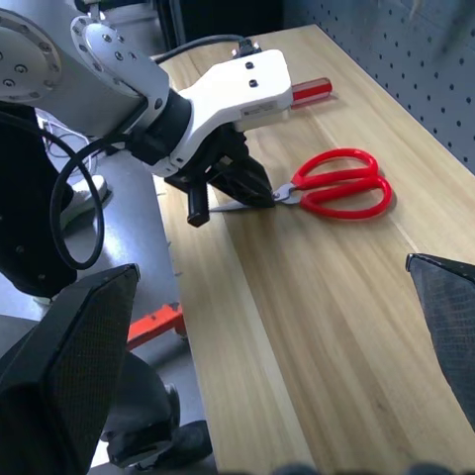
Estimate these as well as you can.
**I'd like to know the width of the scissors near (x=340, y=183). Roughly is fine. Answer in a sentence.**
That'd be about 9 centimetres.

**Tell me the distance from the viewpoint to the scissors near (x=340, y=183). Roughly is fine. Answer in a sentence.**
The scissors near (x=340, y=183) sits about 36 centimetres away.

